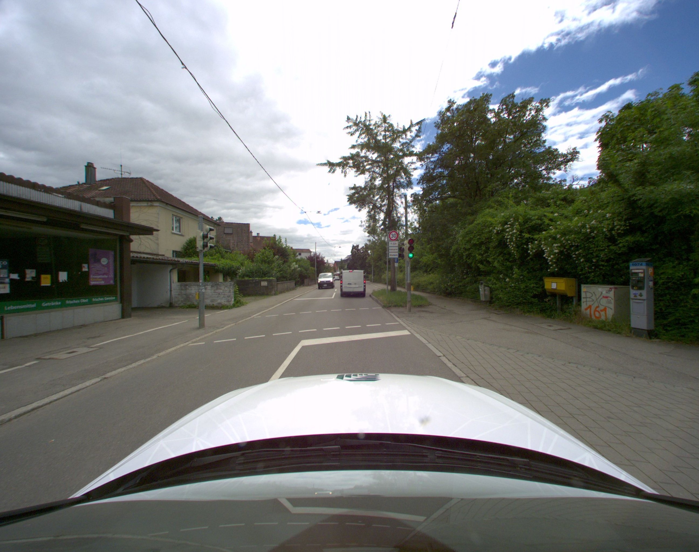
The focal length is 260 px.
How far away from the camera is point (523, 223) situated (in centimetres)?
941

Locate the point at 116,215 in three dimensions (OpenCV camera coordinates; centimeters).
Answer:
(-876, -214, 964)

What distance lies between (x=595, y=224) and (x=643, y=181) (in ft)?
5.12

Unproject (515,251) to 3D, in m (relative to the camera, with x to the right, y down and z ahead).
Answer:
(5.74, -0.80, 9.32)

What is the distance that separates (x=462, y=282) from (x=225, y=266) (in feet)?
50.5

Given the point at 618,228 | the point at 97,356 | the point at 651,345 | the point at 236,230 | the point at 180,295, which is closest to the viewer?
the point at 97,356

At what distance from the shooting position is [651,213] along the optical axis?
20.8 feet

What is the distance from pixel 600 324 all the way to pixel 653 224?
2.77m

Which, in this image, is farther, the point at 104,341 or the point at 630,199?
the point at 104,341

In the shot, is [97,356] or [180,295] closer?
[97,356]

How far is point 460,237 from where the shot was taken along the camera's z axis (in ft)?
39.2

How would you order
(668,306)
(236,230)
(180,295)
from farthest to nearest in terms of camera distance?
1. (236,230)
2. (180,295)
3. (668,306)

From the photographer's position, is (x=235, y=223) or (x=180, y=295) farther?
(x=235, y=223)

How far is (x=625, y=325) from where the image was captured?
21.8ft

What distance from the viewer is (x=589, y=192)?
828 centimetres

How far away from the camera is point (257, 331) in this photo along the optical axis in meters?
7.64

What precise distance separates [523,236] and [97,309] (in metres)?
14.7

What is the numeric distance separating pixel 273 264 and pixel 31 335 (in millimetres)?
17984

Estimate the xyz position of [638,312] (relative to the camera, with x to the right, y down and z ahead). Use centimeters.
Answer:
(681, 89, 627)

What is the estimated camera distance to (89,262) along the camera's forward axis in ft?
31.8

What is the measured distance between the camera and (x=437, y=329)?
755cm

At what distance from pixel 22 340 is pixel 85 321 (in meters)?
2.03

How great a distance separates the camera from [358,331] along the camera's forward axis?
7.30 meters
